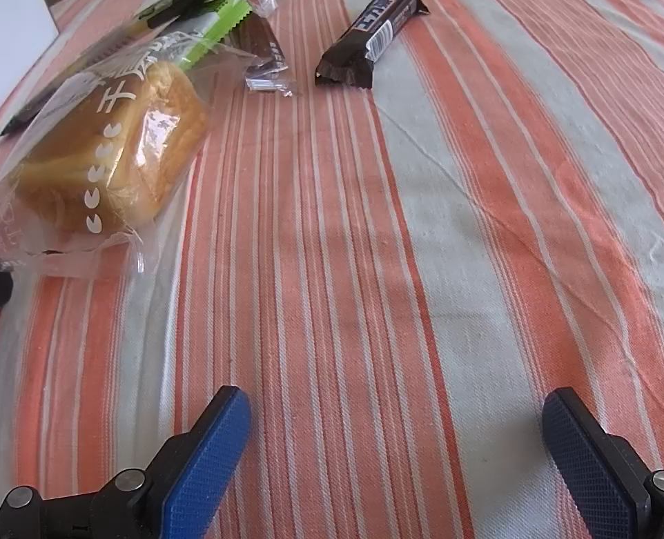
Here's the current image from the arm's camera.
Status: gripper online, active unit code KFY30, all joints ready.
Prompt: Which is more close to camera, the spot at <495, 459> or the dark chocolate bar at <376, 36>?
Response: the spot at <495, 459>

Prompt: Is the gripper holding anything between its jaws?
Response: No, nothing is held.

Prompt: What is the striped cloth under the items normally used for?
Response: It is normally used to cover a surface such as a table or bed.

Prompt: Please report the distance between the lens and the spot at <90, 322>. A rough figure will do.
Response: 15 centimeters

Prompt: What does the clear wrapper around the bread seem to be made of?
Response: Thin transparent plastic

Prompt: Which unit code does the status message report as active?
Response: The active unit code is KFY30.

